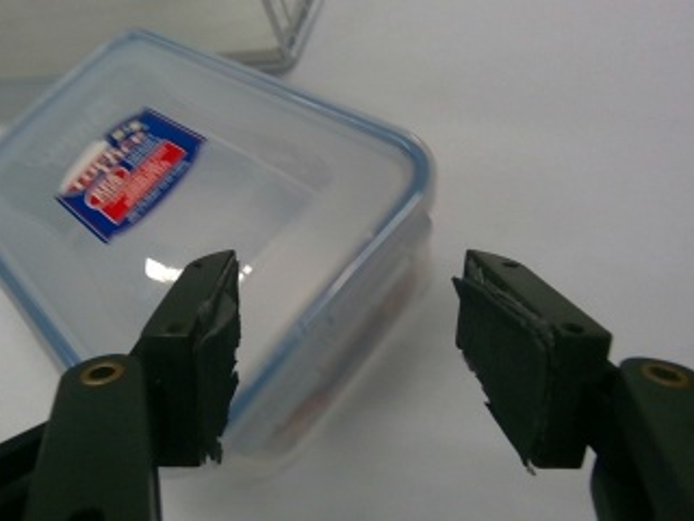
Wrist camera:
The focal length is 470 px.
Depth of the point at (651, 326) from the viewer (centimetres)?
17.4 cm

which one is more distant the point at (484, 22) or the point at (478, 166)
the point at (484, 22)

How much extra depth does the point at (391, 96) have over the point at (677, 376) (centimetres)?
18.9 cm

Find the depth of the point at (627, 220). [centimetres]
19.6 cm

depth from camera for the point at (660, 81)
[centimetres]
22.4 cm

